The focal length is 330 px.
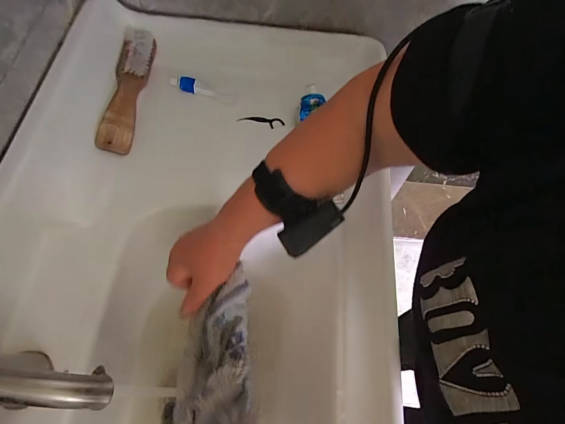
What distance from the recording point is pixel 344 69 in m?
0.56

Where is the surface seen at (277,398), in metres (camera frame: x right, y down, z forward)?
(-0.006, 0.265, 0.447)

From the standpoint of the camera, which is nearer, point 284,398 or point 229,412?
point 229,412

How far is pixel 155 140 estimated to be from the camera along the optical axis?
530 millimetres

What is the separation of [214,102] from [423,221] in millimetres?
921

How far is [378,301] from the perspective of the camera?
0.50 metres

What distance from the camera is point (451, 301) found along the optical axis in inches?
9.07

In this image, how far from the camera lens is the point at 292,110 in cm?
53.1

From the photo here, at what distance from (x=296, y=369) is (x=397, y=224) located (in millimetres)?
850

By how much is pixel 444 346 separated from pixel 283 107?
0.41 meters

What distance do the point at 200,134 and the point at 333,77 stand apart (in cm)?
23.1

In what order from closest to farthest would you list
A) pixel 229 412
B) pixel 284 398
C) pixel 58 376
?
pixel 58 376, pixel 229 412, pixel 284 398

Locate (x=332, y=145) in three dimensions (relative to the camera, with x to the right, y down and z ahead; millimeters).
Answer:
(48, -61, 321)

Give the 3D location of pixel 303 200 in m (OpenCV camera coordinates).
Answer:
(0.022, -0.010, 0.343)

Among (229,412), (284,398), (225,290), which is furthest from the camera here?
(284,398)

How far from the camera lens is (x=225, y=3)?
1.741ft

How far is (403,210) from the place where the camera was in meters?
1.19

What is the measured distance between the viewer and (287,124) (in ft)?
1.75

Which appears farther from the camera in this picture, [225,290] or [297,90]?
[297,90]

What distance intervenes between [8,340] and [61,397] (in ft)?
0.49

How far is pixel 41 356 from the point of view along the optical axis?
0.36 m

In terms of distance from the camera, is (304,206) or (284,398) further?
(284,398)

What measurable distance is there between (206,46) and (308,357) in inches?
20.15
